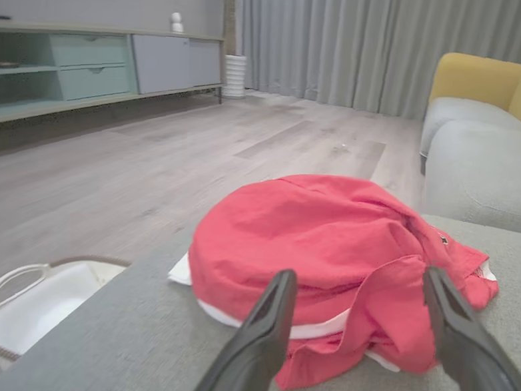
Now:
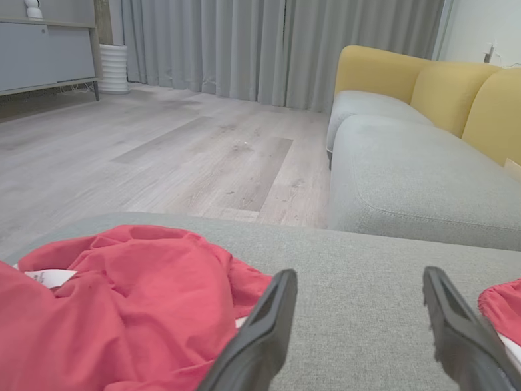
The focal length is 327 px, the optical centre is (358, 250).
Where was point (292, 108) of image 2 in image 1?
[385, 114]
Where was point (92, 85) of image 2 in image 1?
[217, 90]
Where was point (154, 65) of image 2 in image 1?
[266, 74]
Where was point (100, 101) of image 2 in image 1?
[222, 104]
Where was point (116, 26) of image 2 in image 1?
[238, 39]
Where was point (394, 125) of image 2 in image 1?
[495, 131]
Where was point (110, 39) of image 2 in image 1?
[233, 50]
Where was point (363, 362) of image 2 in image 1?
[498, 313]
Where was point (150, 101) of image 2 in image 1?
[261, 106]
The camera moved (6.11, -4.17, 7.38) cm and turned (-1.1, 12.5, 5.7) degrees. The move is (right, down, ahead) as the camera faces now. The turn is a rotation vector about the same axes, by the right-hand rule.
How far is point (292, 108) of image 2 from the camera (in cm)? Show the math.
Same point in image 1: (385, 114)
Lens distortion: small
Without the rotation = (385, 114) rotated by (1.1, -12.5, -5.7) degrees = (299, 107)
Shift in x = 299 - 292 = 7 px, too small to triangulate
Depth by eye ~ 342.7 cm
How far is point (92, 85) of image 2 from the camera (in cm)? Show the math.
Same point in image 1: (217, 90)
Lens distortion: too large to triangulate
Depth by eye ~ 231.6 cm
